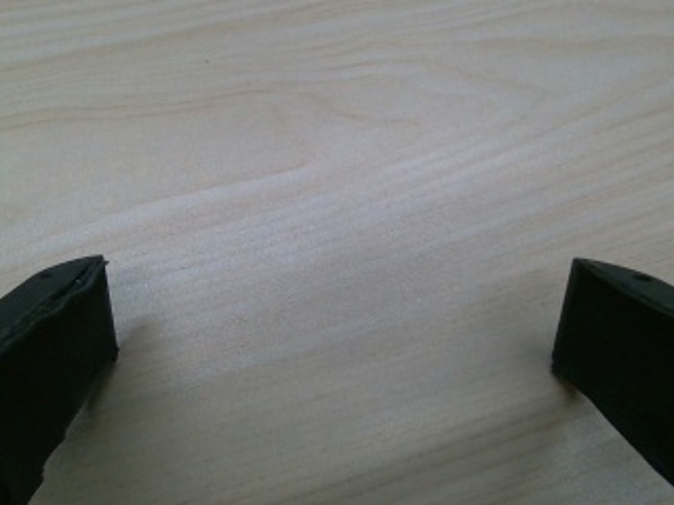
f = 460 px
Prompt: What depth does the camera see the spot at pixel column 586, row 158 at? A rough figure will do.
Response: The spot at pixel column 586, row 158 sits about 13cm away.

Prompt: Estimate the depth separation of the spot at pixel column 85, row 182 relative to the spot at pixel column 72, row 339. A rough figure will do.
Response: by 4cm

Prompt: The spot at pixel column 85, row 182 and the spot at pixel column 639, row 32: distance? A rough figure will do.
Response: Approximately 17cm.

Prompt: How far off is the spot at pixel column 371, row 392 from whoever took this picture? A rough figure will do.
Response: Around 10cm.

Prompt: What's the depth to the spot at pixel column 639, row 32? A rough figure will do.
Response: Looks like 15cm.

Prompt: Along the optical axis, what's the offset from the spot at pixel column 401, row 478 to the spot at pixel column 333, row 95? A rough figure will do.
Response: Looks like 4cm.

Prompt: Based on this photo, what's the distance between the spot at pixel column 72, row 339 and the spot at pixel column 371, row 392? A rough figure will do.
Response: Somewhere around 6cm.

